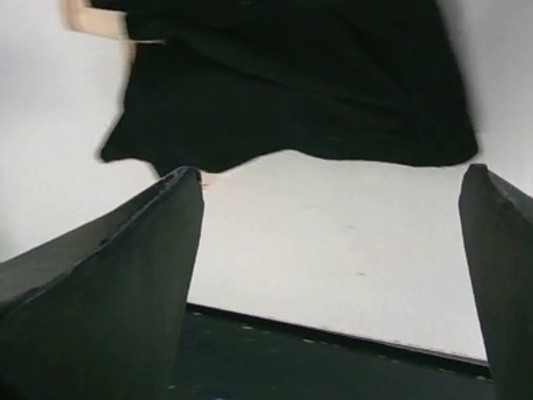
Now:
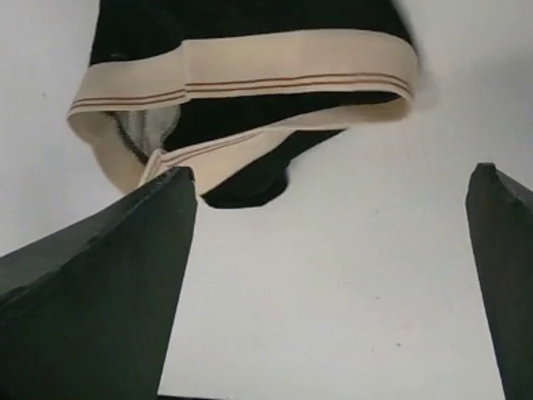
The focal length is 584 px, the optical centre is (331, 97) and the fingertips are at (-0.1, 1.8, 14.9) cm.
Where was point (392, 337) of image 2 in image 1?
[355, 267]
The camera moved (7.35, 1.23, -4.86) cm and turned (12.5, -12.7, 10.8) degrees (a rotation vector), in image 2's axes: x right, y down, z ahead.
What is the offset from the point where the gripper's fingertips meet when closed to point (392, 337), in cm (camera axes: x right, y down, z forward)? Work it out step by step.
Match in image 1: (355, 267)
Lens distortion: small
Without the rotation = (355, 267) rotated by (-12.5, 12.7, -10.8) degrees = (546, 406)
Shift in x = 546 - 392 = 154 px
Pixels from centre = 546 - 331 = 215 px
Depth = (focal length · move right - pixels from centre · move ahead) / shift = (584 · 7.35 - 215 · (-4.86)) / 154 = (4292.4 - (-1044.9)) / 154 = 5337.3 / 154 = 34.7 cm
Right of the camera ≈ 3.7 cm
Down from the camera ≈ 14.4 cm
From the fingertips = (right, down, depth) - fingertips = (3.7, 14.4, 34.7) - (-0.1, 1.8, 14.9) = (3.8, 12.6, 19.8) cm
Between the fingers? no
